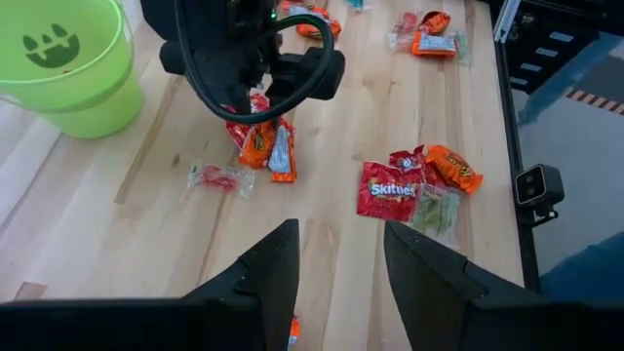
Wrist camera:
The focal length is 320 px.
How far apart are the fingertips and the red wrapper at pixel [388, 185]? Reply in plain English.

roughly 29.7 cm

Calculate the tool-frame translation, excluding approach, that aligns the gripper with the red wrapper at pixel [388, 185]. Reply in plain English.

The gripper should go 8.1 cm right and 8.8 cm down.

